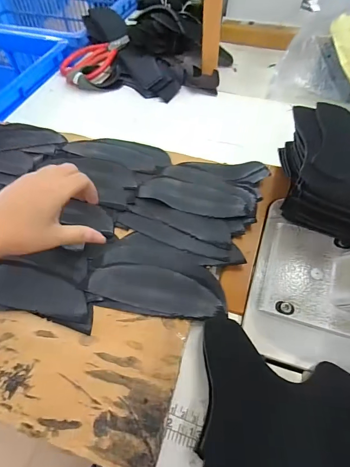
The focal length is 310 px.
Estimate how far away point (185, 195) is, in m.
0.372
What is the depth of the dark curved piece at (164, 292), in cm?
31.7
